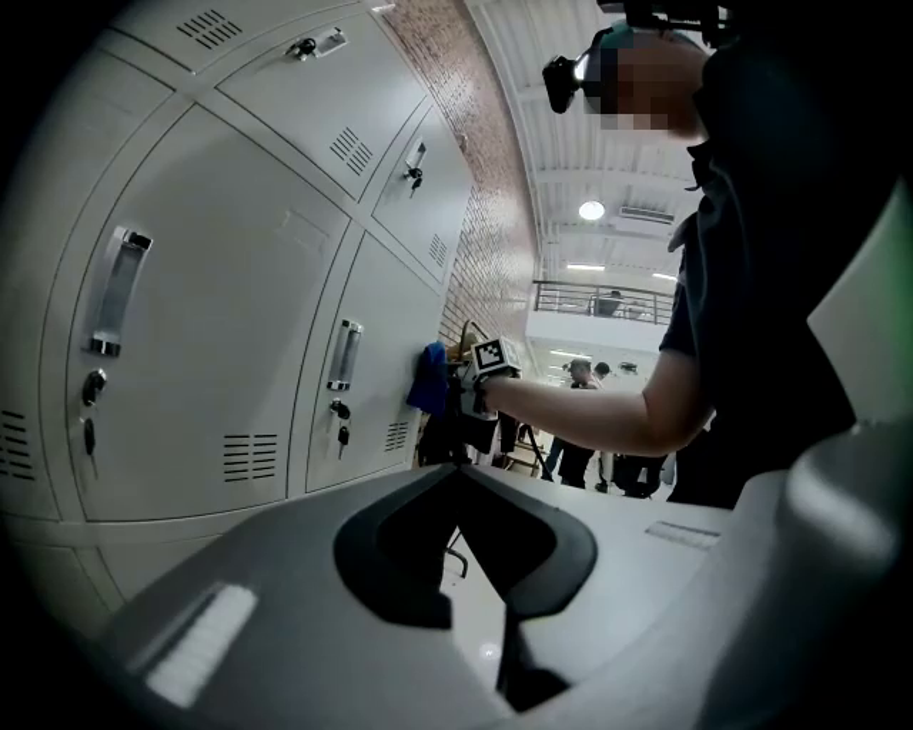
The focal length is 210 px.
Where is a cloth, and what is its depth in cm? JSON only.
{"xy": [430, 378], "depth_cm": 49.3}
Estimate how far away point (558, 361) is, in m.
5.28
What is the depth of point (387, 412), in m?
0.41
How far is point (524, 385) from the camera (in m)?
0.39
